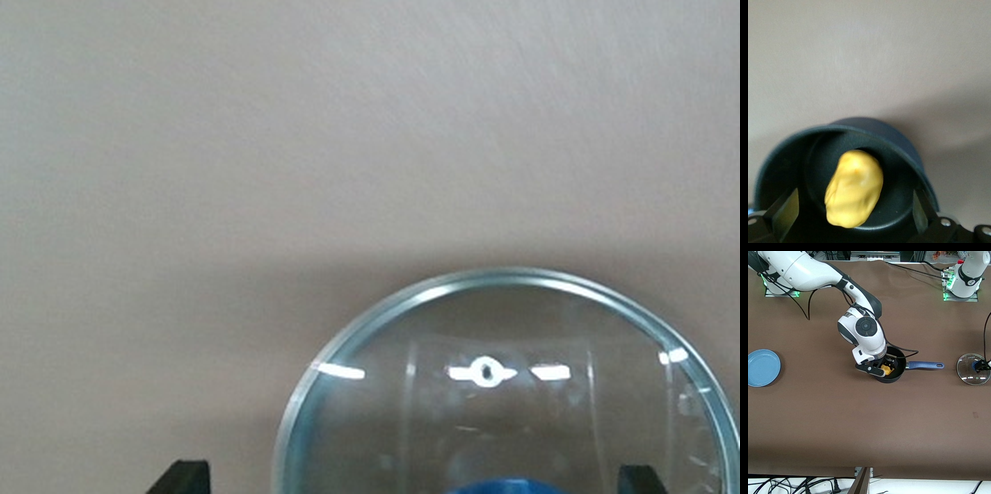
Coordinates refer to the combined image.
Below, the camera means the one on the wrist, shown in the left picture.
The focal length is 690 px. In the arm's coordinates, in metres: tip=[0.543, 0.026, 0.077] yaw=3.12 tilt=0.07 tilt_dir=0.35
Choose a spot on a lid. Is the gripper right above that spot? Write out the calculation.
Lid: pixel (369, 443)
Going straight down, the gripper lands at: (446, 365)
Offset right in the image: about -0.029 m
Offset up in the image: about -0.030 m
Image right, in the arm's axes = (cos(yaw), sin(yaw)) = (cos(3.12), sin(3.12)) = (-1.000, 0.022)
Image up, in the arm's axes = (-sin(yaw), cos(yaw)) = (-0.022, -1.000)
Move = offset right * image right + offset up * image up = -0.029 * (-1.000, 0.022) + (-0.030) * (-0.022, -1.000) = (0.030, 0.029) m
Goal = tip + move = (0.543, 0.026) + (0.030, 0.029) = (0.573, 0.055) m
Length of the move = sqrt(0.030^2 + 0.029^2) = 0.042 m
Lined up (within 0.02 m)? 0.042 >= 0.02, so no
